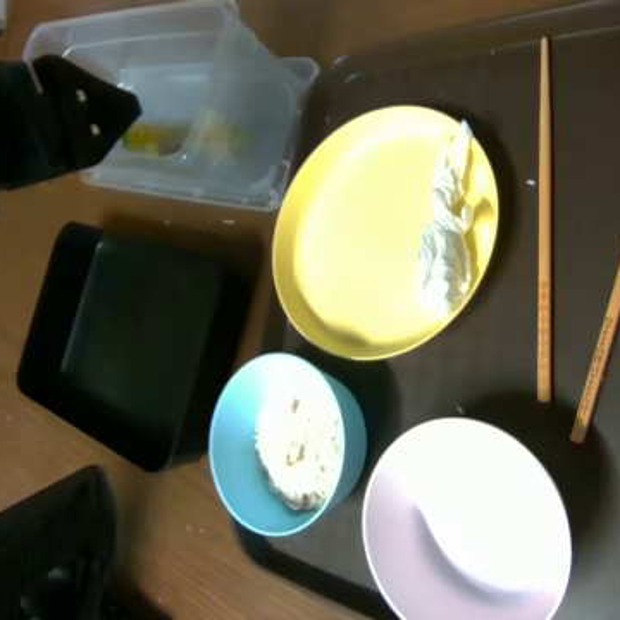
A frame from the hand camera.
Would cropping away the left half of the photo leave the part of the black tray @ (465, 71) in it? yes
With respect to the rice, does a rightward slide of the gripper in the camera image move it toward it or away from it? away from it
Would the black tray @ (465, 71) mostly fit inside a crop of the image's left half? no
